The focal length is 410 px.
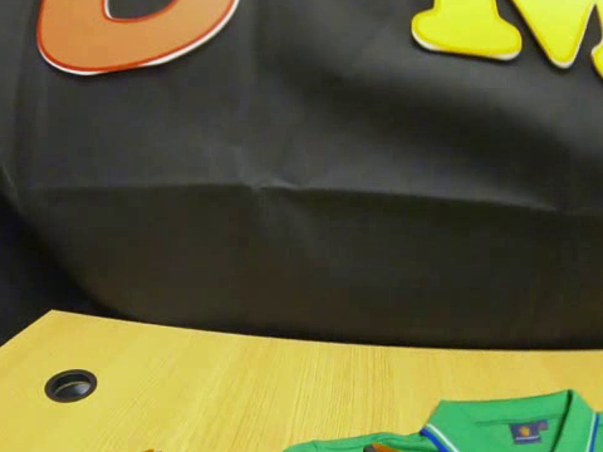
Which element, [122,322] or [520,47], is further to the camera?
[122,322]

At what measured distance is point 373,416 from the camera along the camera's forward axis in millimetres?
277

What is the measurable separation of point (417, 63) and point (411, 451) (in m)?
0.365

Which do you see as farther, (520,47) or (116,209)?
(116,209)

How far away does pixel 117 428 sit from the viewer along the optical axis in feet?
0.776

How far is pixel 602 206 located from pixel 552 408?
228 millimetres

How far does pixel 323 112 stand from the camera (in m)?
0.360

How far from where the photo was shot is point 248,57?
0.362 meters

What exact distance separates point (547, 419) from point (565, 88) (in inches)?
13.57

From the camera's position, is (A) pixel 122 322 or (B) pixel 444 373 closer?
(B) pixel 444 373

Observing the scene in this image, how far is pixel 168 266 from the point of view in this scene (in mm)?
422

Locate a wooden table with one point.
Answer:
[245, 391]

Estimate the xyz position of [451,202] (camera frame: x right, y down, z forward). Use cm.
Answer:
(13.9, -2.8, 35.5)

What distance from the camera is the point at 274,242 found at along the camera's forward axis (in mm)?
396

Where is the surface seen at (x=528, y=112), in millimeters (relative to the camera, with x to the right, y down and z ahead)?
(213, -129, 323)

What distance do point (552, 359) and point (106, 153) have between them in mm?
543

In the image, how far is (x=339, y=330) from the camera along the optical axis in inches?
16.30

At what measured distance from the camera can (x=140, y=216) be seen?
40.9cm
